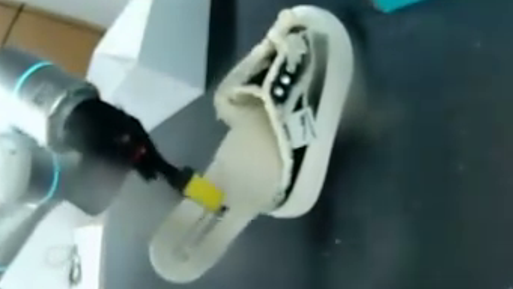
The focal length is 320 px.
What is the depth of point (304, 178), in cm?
31.9
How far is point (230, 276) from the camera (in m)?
0.413
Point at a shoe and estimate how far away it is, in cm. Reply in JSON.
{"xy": [295, 98], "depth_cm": 30.6}
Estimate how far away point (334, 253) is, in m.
0.306
